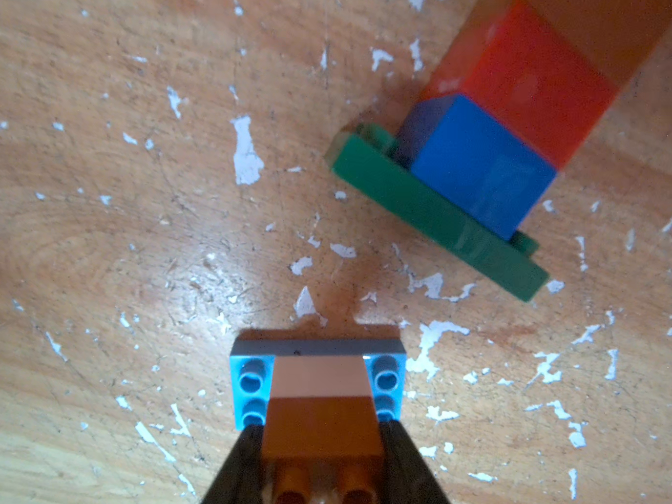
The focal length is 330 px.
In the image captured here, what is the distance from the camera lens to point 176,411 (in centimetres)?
12.5

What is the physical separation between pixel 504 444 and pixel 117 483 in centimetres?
16.5

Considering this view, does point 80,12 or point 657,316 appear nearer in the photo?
point 80,12

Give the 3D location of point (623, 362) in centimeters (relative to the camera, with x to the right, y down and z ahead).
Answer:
(11.2, 4.0, 13.3)

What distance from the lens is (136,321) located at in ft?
0.363

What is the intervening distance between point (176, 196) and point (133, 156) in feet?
0.050

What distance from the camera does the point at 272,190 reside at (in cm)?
10.0

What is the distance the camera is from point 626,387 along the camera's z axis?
0.452ft

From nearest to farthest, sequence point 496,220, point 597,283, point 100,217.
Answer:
point 496,220 → point 100,217 → point 597,283

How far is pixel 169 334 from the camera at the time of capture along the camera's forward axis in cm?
11.3

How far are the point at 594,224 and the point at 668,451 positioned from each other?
11.8 cm

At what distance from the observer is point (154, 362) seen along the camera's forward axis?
116mm

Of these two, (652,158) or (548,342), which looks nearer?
(652,158)

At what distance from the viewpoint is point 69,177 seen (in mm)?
93

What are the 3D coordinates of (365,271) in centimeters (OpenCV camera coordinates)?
(0.9, 0.6, 11.1)

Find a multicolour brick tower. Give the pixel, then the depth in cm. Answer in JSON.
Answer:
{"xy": [513, 118], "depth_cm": 6.7}

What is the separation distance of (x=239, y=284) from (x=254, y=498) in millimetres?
59

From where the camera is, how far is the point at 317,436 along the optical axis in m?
0.077
